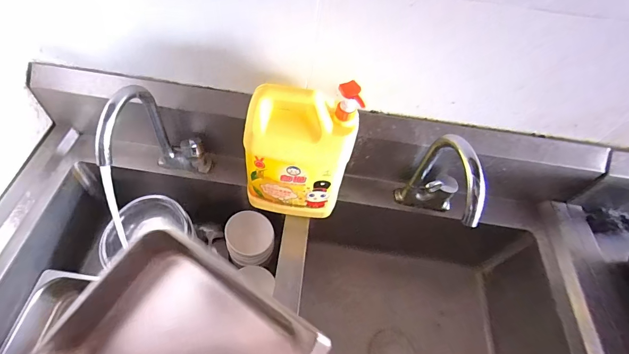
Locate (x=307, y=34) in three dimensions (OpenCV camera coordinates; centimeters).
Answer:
(-1.5, -24.4, 58.4)

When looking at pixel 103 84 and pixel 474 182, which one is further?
pixel 103 84

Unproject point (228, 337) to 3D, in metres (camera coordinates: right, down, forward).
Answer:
(-0.136, 0.251, 0.540)

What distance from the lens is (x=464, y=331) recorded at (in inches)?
34.30

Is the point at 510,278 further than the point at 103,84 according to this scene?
Yes

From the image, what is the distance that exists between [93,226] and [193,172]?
32.5 cm

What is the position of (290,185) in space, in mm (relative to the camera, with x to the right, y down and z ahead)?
(-48, 15, 641)

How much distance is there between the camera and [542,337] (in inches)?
28.47

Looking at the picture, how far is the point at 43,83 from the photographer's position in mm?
681

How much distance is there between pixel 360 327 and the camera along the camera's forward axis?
0.850 metres

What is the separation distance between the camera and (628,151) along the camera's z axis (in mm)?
704

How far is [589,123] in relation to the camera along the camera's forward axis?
2.336 feet

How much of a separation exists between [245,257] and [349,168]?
31.5 cm

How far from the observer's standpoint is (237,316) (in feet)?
1.802

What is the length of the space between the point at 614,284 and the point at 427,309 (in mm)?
368

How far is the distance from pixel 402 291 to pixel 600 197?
18.91 inches

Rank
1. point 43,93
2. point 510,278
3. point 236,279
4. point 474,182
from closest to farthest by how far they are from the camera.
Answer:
point 236,279, point 474,182, point 43,93, point 510,278

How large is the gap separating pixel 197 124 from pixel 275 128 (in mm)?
289

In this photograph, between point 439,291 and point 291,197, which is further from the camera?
point 439,291

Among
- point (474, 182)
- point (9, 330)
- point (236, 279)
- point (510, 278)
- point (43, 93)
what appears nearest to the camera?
point (236, 279)

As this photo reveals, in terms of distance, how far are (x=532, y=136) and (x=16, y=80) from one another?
3.443 ft

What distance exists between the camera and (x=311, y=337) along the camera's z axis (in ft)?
1.333

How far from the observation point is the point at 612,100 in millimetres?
657
